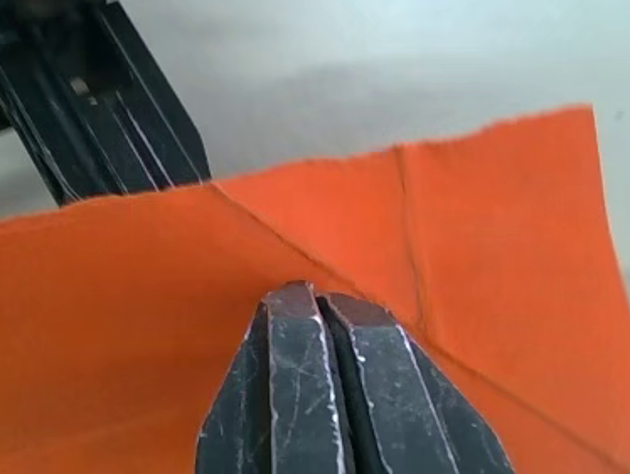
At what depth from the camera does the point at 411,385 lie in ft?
0.234

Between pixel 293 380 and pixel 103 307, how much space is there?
2.14 inches

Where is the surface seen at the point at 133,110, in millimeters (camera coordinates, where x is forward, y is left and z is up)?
(132, 37, 26)

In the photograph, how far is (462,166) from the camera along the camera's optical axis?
0.129 meters

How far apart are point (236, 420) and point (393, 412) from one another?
0.016m

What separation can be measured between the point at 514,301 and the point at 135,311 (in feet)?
0.225

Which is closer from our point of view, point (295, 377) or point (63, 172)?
point (295, 377)

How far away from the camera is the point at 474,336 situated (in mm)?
117

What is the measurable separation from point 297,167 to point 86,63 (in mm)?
53

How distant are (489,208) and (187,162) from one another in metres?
0.058

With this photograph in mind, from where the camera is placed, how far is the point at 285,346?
0.074m

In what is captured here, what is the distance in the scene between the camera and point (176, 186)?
118 mm

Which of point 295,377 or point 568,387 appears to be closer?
point 295,377

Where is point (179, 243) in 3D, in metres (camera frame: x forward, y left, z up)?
(0.113, 0.023, -0.001)

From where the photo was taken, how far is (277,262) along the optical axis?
0.368 ft

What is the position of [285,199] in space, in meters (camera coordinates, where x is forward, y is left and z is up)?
(0.122, 0.006, 0.007)

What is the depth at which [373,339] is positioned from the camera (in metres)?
0.077

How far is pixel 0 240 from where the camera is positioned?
0.107m

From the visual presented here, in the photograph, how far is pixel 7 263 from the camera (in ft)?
0.351

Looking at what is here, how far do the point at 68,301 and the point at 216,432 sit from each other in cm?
5.5
